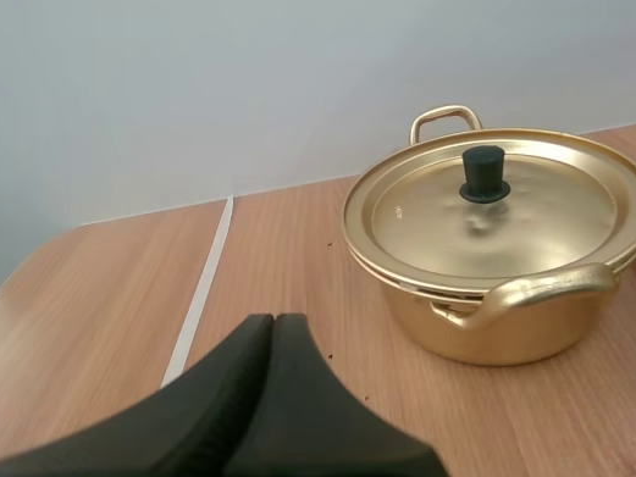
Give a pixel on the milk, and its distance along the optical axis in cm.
I don't see any milk in this image.
I want to know how far the lid located at (534, 215) is from the camera. Reply in plain English.
Estimated at 24.4 centimeters.
At what distance from the camera does the surface at (150, 223) appear? Reply in plain English.
Maybe 50.5 centimeters.
Say the depth of the knob located at (484, 173). Reply in plain English.
The depth is 25.4 centimeters.
